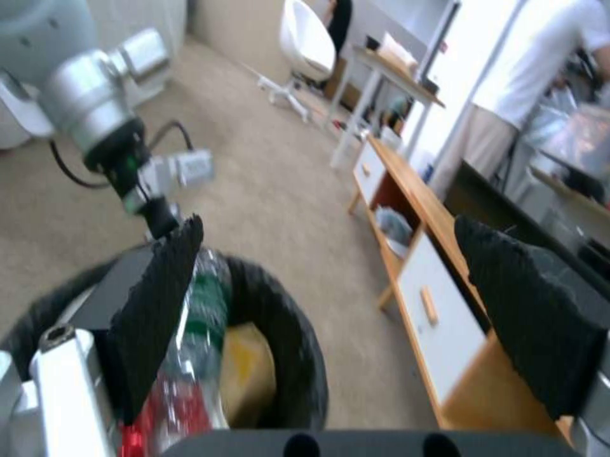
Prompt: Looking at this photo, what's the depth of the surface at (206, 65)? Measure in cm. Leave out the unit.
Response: 282.4

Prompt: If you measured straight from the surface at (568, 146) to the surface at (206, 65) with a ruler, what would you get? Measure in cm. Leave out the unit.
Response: 291.8

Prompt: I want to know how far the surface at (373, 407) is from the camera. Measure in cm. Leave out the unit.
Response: 92.8

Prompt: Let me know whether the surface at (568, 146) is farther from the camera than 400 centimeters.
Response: No

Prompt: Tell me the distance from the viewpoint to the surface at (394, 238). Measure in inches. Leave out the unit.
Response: 57.7

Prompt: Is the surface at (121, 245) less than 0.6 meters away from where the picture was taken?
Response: No

